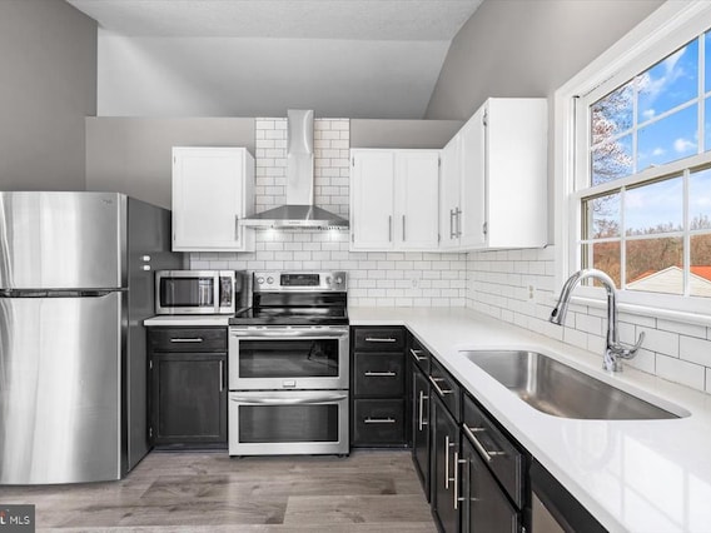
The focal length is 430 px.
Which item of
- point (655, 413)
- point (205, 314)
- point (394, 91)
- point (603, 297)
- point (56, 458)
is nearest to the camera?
point (655, 413)

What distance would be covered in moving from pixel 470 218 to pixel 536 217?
399 millimetres

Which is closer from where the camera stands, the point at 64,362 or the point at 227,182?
the point at 64,362

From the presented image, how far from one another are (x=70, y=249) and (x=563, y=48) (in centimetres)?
288

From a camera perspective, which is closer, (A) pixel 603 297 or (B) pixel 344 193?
(A) pixel 603 297

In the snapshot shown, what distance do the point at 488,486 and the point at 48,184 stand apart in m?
3.46

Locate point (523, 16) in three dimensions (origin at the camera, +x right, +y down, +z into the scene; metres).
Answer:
(0.98, -1.45, 2.49)

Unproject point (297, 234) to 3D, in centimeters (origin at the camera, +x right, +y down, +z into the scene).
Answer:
(-50, -27, 364)

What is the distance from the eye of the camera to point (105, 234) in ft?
8.26

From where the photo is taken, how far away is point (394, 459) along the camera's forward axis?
2.90 m

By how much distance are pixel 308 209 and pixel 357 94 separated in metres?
2.12

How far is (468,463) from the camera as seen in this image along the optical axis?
5.02 feet

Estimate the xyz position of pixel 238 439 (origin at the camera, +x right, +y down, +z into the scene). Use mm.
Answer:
(-796, 1177, 2885)

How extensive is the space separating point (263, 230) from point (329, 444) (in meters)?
1.79

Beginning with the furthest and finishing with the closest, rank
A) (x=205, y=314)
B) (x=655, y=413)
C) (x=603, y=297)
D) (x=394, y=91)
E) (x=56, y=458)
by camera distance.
(x=394, y=91) > (x=205, y=314) > (x=56, y=458) > (x=603, y=297) > (x=655, y=413)

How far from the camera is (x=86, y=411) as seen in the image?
252 centimetres

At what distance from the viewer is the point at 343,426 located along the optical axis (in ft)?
9.60

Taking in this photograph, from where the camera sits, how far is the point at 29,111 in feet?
9.68

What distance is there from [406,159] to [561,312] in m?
2.18

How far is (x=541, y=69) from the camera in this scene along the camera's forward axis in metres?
2.31

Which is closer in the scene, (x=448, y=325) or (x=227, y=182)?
(x=448, y=325)

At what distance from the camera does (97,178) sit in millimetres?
3555

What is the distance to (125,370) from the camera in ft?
8.60
